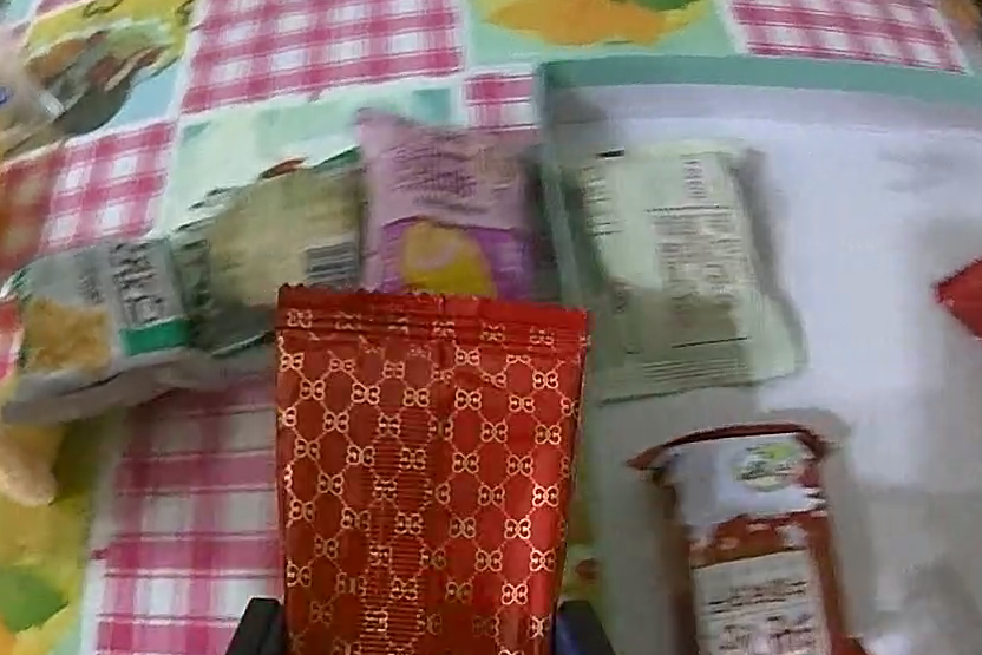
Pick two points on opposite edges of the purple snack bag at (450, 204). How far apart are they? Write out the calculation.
Physical span: about 4.7 cm
Edge pixels: (366, 204), (528, 204)
Span in pixels = 528 - 366 = 162 px
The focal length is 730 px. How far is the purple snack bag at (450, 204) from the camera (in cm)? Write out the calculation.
Depth = focal length * physical span / span in pixels = 730 * 4.7 / 162 = 21.2 cm
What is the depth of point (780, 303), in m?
0.207
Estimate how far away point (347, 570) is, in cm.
11.6
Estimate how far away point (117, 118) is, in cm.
28.5
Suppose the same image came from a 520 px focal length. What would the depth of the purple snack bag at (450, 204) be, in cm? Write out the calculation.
Depth = focal length * physical span / span in pixels = 520 * 4.7 / 162 = 15.1 cm
